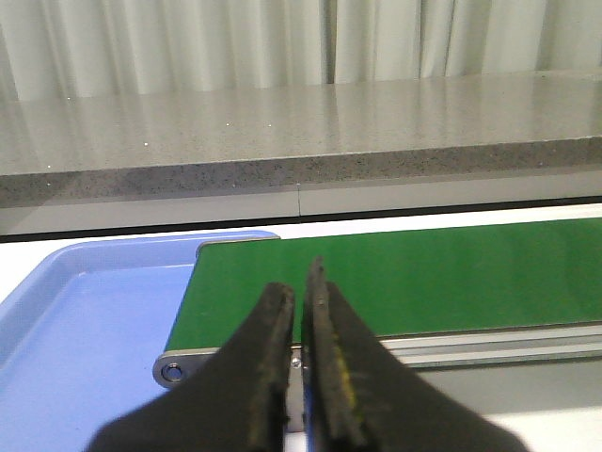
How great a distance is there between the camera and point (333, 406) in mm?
72

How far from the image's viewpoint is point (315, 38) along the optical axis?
1112 millimetres

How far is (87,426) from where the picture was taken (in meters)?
0.33

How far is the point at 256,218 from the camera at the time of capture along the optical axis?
637 mm

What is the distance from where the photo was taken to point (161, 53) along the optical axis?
112.3cm

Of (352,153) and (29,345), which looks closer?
(29,345)

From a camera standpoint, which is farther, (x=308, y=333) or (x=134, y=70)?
(x=134, y=70)

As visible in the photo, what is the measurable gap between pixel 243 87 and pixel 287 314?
111.3 cm

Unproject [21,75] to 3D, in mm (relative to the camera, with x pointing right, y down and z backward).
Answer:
(-683, -314, -1132)

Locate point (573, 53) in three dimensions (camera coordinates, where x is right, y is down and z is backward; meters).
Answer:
(0.685, -0.383, -1.173)

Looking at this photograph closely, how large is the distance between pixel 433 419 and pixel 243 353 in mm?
33

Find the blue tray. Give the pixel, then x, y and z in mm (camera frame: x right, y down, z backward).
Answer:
(86, 319), at (-207, 110, -447)

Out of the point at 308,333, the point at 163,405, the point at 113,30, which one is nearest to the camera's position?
the point at 163,405

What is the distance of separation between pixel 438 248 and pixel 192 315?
214 millimetres

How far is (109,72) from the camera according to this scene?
1.15 metres

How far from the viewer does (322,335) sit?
0.290 feet

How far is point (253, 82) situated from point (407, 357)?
96.9 centimetres

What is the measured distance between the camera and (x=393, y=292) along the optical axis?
347 mm
